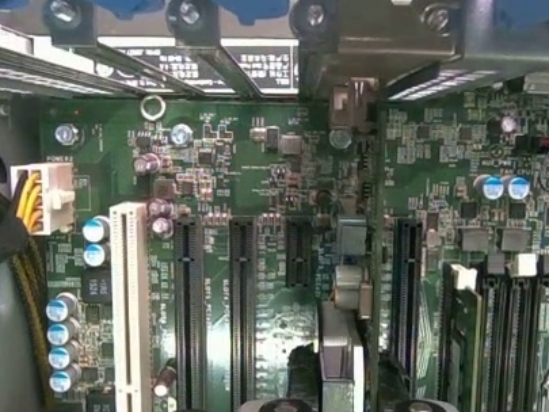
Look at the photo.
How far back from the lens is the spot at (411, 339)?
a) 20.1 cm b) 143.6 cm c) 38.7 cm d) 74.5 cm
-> a)
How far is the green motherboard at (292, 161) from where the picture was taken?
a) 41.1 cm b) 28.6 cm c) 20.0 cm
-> c)
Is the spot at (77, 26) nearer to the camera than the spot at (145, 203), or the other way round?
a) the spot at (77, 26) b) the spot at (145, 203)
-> a)
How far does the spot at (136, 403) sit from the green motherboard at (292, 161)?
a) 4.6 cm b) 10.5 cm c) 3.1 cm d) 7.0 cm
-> b)
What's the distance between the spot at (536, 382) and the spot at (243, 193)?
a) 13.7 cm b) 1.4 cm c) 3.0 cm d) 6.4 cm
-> a)
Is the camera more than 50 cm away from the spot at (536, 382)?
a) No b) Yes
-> a)
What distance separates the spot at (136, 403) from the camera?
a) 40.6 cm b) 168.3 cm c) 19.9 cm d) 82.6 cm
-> c)
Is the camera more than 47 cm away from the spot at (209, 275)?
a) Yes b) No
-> b)
